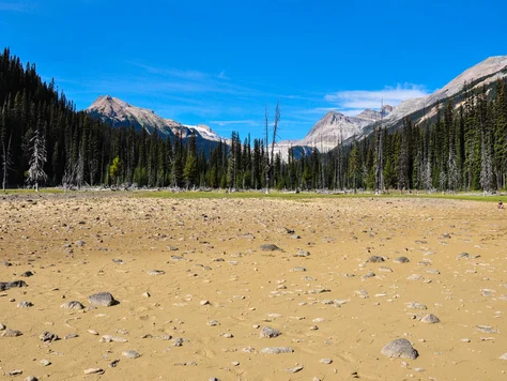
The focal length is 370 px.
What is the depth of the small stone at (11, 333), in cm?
527.3
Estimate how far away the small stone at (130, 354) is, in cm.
473.0
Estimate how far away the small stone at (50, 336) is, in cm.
517.6
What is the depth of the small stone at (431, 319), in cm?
586.1
